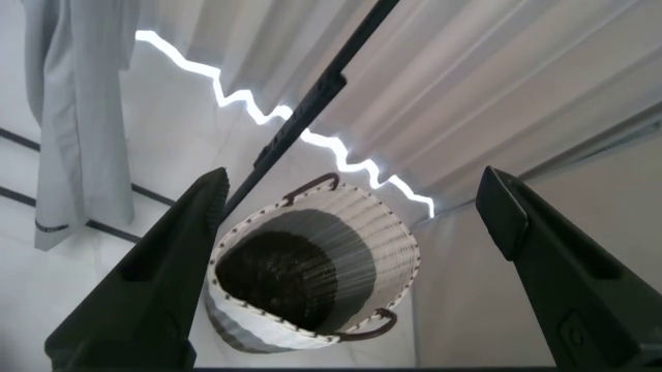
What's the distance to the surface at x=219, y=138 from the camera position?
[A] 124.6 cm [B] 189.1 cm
[A] 124.6 cm
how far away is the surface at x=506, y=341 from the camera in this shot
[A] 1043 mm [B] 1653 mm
[A] 1043 mm
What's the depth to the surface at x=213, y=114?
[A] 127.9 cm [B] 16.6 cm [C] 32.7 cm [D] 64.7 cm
[A] 127.9 cm
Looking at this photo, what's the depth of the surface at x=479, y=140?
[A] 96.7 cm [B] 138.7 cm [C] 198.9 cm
[B] 138.7 cm
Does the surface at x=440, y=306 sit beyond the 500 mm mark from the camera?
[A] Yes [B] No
[A] Yes
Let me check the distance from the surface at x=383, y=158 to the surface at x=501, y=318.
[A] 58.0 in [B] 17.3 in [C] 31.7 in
[C] 31.7 in
